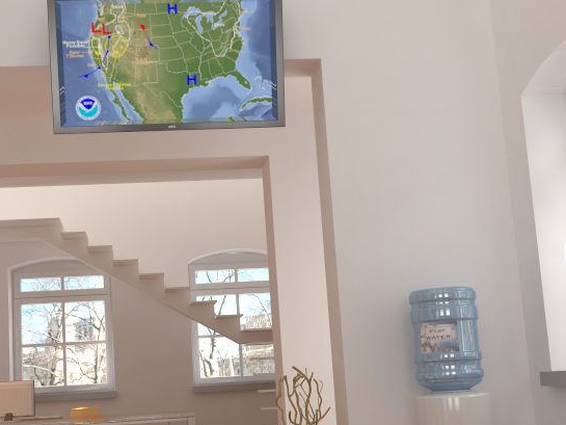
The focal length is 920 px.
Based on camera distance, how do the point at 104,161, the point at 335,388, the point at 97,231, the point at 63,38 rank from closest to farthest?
1. the point at 63,38
2. the point at 335,388
3. the point at 104,161
4. the point at 97,231

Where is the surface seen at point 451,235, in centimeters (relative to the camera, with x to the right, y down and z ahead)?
(102, 14, 570)

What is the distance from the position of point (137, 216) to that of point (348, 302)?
675 cm

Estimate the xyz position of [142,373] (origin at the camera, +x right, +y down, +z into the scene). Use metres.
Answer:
(-1.77, 2.03, 11.50)

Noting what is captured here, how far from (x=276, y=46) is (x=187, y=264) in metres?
6.61

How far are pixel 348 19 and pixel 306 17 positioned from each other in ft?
0.87

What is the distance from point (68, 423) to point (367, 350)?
475cm

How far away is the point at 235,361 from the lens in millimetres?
13786

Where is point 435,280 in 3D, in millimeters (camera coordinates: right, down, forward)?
(918, 409, 5630)

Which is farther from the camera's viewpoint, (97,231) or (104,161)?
(97,231)

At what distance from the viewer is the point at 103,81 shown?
17.8 ft

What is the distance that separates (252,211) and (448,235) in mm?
6560

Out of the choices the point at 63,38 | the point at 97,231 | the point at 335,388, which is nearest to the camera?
the point at 63,38

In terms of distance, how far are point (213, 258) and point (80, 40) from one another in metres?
7.08

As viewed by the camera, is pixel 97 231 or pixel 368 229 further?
pixel 97 231

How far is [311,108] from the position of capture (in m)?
8.25

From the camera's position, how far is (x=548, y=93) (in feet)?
18.4

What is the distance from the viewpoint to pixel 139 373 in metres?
11.5

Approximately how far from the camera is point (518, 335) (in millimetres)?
5642

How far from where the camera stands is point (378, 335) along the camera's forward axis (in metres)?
5.52

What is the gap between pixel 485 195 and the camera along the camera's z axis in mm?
5777

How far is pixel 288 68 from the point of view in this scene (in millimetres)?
5921
